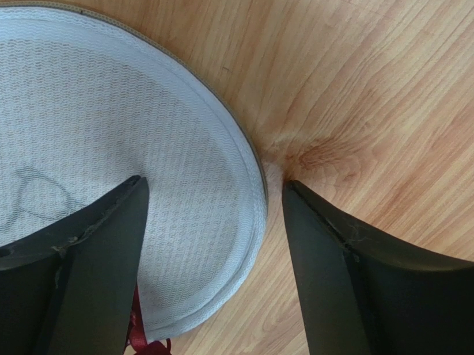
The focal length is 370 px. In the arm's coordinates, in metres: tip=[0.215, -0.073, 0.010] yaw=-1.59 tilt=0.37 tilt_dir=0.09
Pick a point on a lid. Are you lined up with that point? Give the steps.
Lid: at (26, 140)
Spot straight below the gripper: (215, 189)
Offset right in the picture ≈ -0.070 m
Offset up in the picture ≈ 0.023 m
Picture right, in the arm's axes = (cos(yaw), sin(yaw)) = (cos(-1.59), sin(-1.59)) = (-0.019, -1.000)
Picture up, in the arm's axes = (-sin(yaw), cos(yaw)) = (1.000, -0.019)
Move = offset right * picture right + offset up * picture up = -0.070 * (-0.019, -1.000) + 0.023 * (1.000, -0.019) = (0.024, 0.070) m
Goal = tip + move = (0.215, -0.073) + (0.024, 0.070) = (0.239, -0.003) m
Length of the move = sqrt(0.024^2 + 0.070^2) = 0.074 m
Lined up (within 0.02 m)? 0.074 >= 0.02, so no
